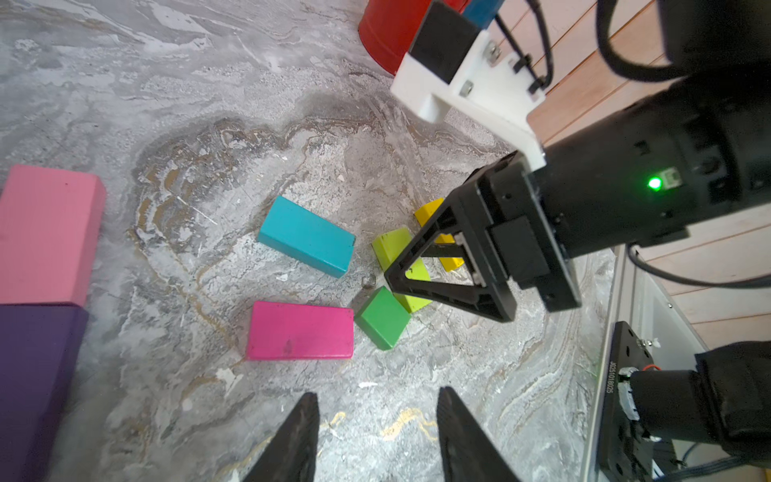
**Question:** What's the distance from my viewpoint to the lime brick @ 389,243?
**Answer:** In camera coordinates, the lime brick @ 389,243 has a depth of 206 millimetres.

**Question:** Now find how far the lime brick @ 389,243 is from the yellow block @ 451,265.
**Answer:** The actual distance between the yellow block @ 451,265 and the lime brick @ 389,243 is close to 67 millimetres.

**Question:** how far between the green cube @ 381,318 and the magenta block @ 293,332
**Answer:** In the real scene, the green cube @ 381,318 and the magenta block @ 293,332 are separated by 58 millimetres, point to point.

